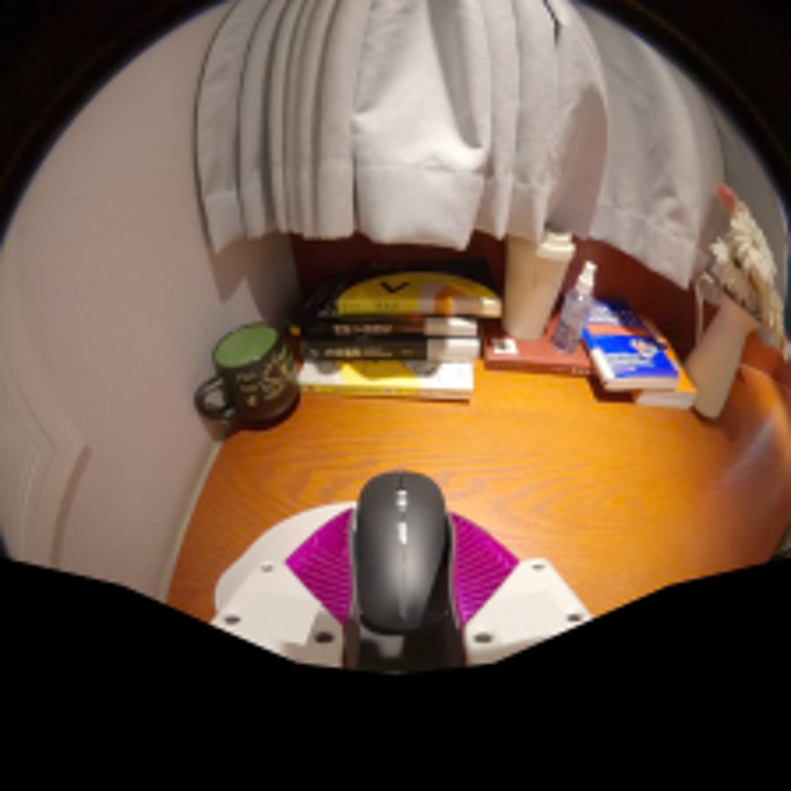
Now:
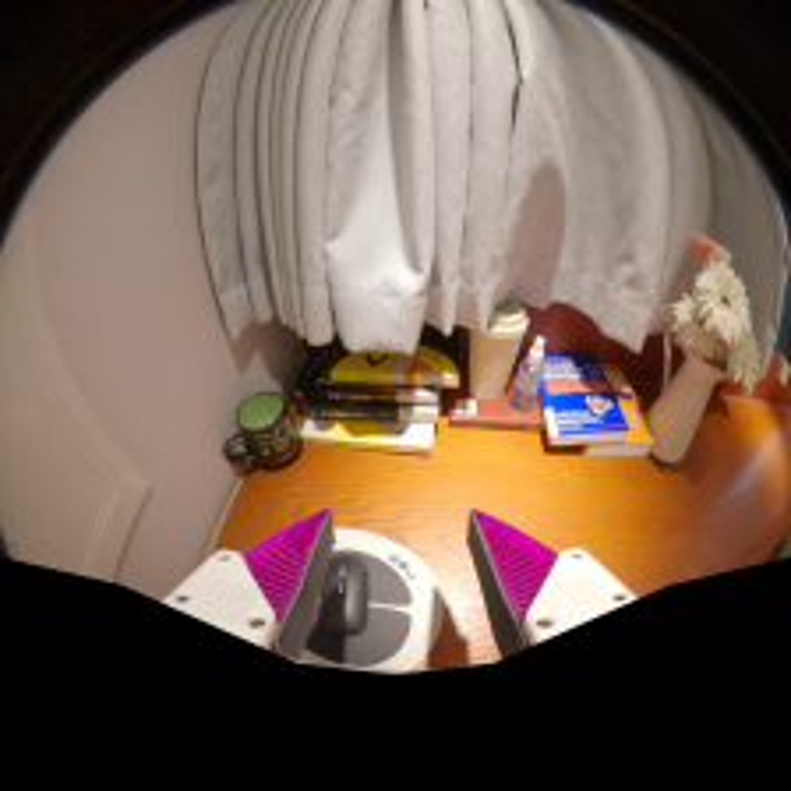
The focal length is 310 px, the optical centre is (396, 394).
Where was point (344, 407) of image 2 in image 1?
[355, 344]
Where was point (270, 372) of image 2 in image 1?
[257, 308]
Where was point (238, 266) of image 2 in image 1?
[231, 168]
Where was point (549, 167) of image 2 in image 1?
[594, 91]
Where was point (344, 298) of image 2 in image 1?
[377, 172]
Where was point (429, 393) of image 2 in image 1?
[466, 323]
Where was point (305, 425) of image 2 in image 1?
[303, 369]
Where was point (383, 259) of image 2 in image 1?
[429, 132]
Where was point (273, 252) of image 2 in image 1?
[279, 144]
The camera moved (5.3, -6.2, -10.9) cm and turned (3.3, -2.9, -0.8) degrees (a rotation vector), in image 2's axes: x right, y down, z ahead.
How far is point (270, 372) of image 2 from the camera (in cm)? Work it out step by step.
Same point in image 1: (257, 308)
Lens distortion: too large to triangulate
Depth by eye ≈ 52.8 cm
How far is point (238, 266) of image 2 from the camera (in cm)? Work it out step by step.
Same point in image 1: (231, 168)
Lens distortion: too large to triangulate
Depth by eye ≈ 36.4 cm
